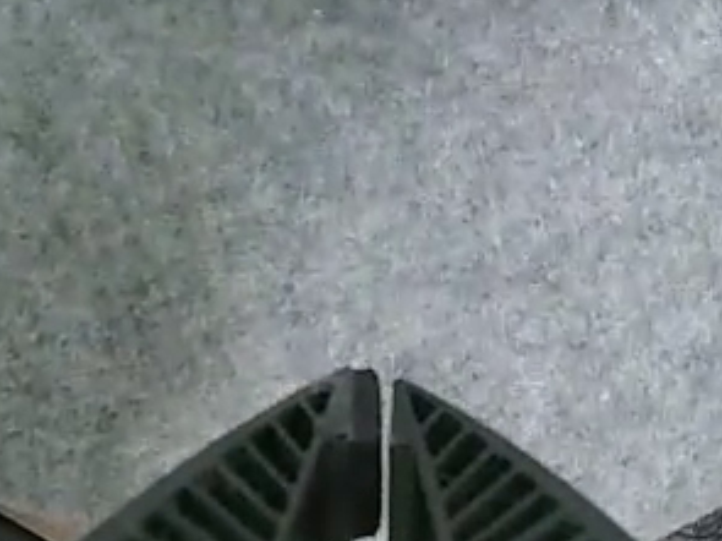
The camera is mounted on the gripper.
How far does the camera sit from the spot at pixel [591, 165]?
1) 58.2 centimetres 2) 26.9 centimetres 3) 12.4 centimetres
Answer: 2
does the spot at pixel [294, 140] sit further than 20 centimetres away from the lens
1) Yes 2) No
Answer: 1
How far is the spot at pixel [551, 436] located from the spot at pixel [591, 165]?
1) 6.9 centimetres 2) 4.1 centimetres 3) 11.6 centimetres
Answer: 1
